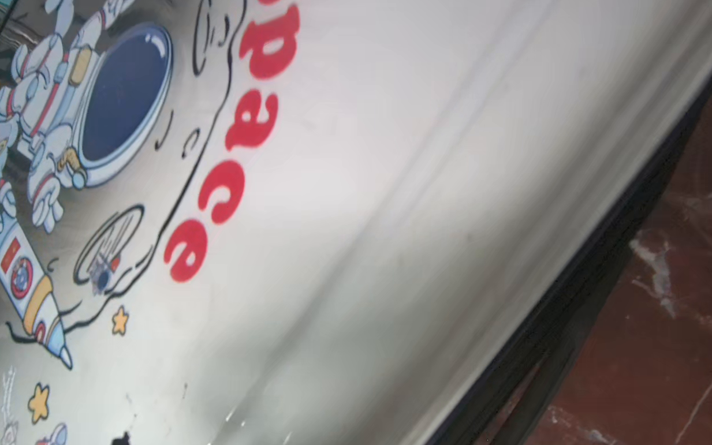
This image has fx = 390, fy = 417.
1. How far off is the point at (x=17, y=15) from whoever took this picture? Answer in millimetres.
256 millimetres
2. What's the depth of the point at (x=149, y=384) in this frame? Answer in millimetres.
118 millimetres
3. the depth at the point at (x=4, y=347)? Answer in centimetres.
16.1 centimetres
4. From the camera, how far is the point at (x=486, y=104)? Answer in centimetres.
9.6 centimetres
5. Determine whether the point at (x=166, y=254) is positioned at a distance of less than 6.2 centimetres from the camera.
no
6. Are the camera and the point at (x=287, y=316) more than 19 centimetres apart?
no
